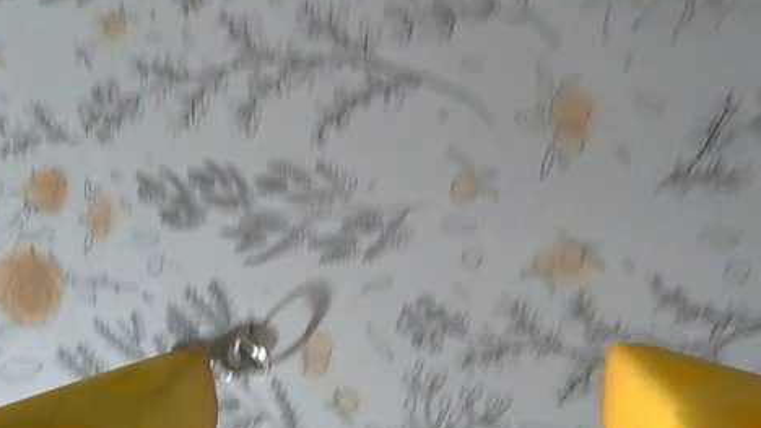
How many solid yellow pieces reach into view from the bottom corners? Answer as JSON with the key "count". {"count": 2}
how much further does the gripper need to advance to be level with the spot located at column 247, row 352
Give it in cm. About 9.7 centimeters
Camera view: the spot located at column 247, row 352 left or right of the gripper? Left
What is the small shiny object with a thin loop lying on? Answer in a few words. A pale surface with a leaf pattern
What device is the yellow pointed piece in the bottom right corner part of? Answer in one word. Gripper
